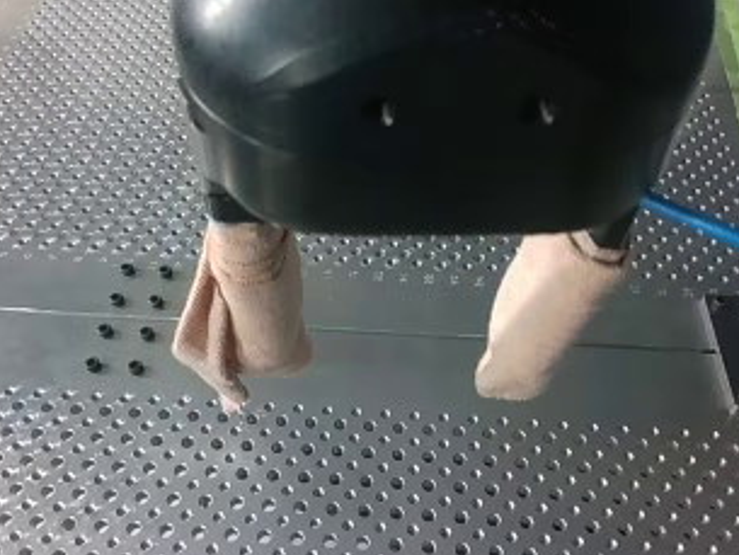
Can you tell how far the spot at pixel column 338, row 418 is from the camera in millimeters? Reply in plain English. Approximately 497 mm.
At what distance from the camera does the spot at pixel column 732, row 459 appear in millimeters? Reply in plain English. That's 483 mm.
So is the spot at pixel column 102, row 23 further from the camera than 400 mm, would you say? yes
